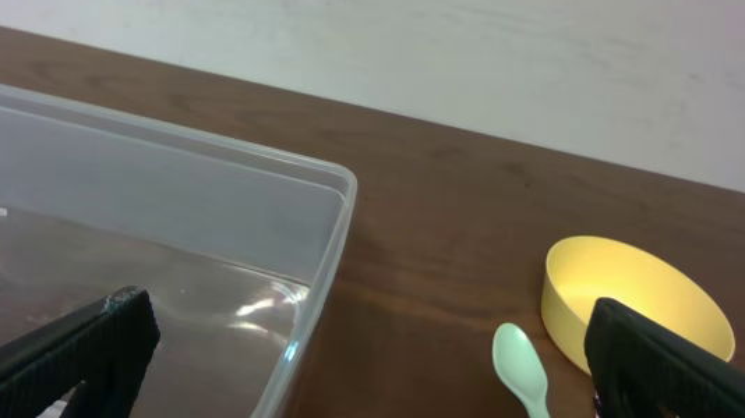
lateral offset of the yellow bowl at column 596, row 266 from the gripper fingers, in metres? right by 0.184
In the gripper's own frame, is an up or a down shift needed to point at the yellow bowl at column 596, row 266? down
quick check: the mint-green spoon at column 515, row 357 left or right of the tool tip right
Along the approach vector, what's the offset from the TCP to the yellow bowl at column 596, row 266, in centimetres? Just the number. 22.4
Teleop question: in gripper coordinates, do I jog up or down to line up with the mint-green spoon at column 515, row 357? down
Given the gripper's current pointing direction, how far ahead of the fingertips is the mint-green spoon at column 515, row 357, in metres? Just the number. 0.144
